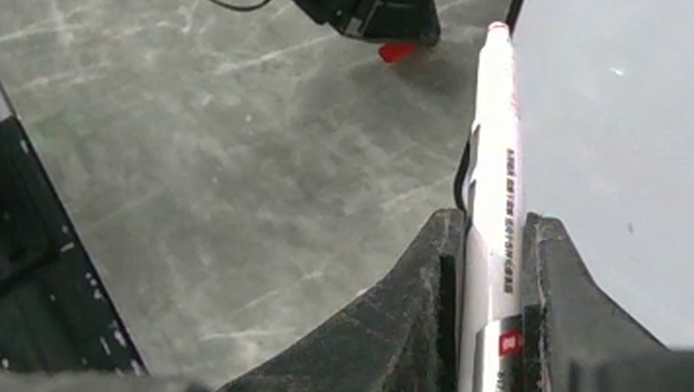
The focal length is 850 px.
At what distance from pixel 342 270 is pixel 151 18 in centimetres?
24.5

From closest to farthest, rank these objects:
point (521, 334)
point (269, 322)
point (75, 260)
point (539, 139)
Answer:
point (521, 334) < point (539, 139) < point (269, 322) < point (75, 260)

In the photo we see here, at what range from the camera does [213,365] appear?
481 mm

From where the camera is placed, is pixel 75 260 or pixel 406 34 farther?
pixel 75 260

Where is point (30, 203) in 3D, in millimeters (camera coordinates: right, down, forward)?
(-182, 3, 554)

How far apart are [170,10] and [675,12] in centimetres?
38.9

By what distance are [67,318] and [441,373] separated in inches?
17.42

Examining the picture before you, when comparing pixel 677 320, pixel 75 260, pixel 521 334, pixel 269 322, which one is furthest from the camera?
pixel 75 260

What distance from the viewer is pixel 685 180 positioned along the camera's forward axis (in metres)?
0.341

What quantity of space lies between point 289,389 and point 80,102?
546mm

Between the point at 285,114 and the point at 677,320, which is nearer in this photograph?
the point at 677,320

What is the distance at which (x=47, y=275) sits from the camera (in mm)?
533

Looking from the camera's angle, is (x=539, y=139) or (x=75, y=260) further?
(x=75, y=260)

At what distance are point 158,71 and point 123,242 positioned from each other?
0.403ft

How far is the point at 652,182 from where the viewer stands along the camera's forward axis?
354 mm

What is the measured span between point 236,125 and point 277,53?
2.26 inches

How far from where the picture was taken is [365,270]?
1.578 feet

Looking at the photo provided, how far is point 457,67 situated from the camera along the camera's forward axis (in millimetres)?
528

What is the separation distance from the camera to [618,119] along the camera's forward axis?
1.173 ft

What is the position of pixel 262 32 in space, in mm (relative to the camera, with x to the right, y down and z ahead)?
(-54, -110, 584)

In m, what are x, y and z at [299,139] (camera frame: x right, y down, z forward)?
(-0.027, -0.035, 0.534)

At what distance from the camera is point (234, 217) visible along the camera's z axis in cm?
52.1

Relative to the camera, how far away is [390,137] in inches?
20.37
